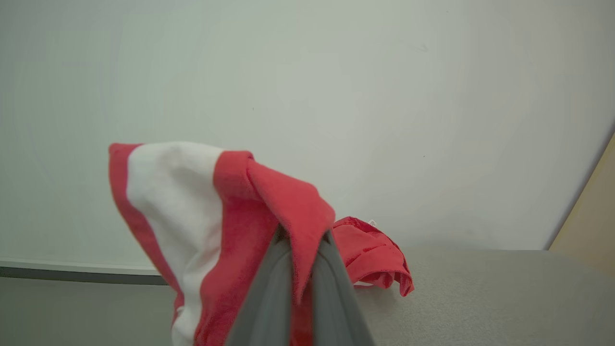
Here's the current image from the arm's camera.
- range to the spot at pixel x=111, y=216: 0.63 metres
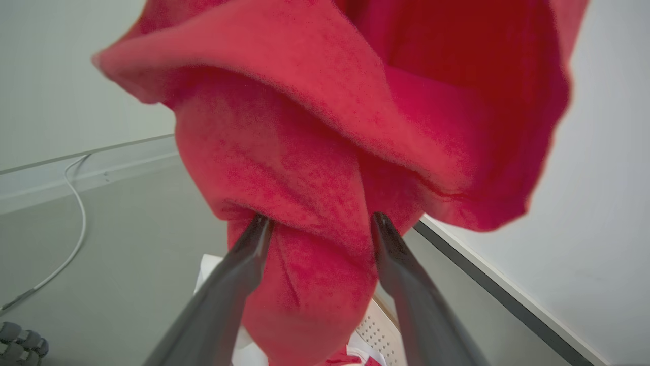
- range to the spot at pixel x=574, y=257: 0.49 metres
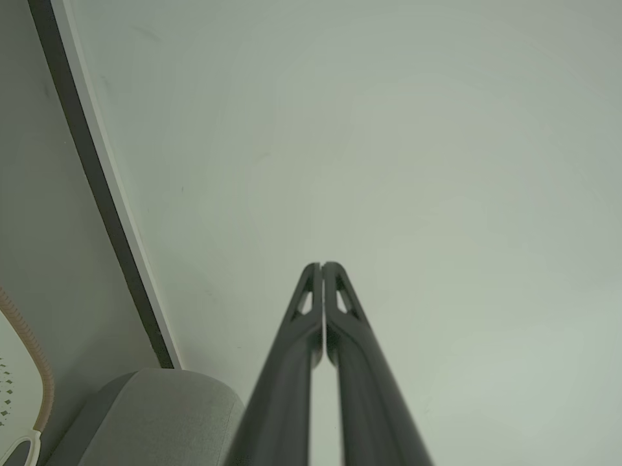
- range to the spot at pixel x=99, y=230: 0.69 metres
